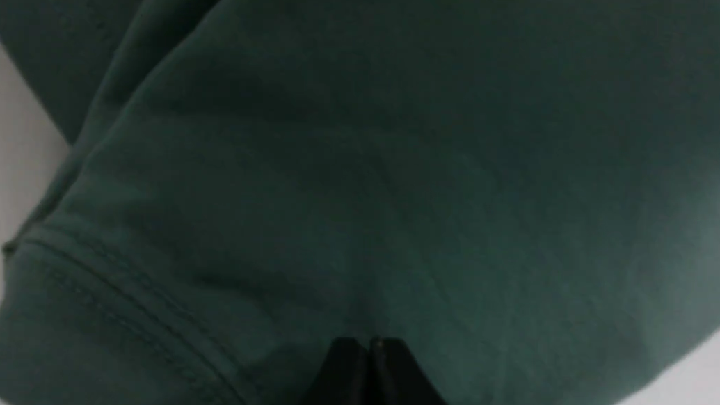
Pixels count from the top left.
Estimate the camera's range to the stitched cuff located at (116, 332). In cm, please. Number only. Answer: 10.4
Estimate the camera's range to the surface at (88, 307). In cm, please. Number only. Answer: 10.4
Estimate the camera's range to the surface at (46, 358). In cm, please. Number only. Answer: 10.5
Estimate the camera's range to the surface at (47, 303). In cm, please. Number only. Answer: 10.5
